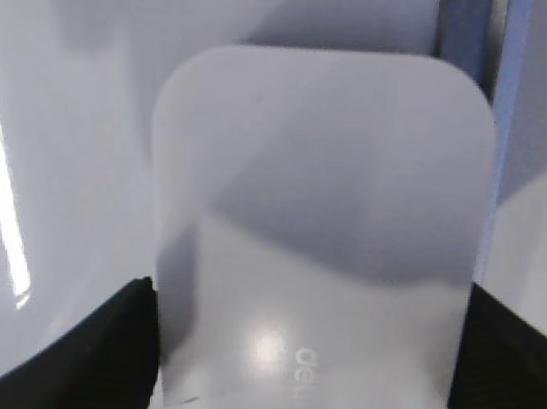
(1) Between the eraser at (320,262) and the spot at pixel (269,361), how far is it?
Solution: 2.4 cm
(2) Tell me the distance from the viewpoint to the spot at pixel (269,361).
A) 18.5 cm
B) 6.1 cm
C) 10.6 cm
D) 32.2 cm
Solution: C
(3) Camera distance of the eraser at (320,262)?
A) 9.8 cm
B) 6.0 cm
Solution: A
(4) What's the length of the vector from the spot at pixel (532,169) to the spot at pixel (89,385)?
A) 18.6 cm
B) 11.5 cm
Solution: B
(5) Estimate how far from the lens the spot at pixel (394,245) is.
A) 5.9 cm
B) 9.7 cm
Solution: B
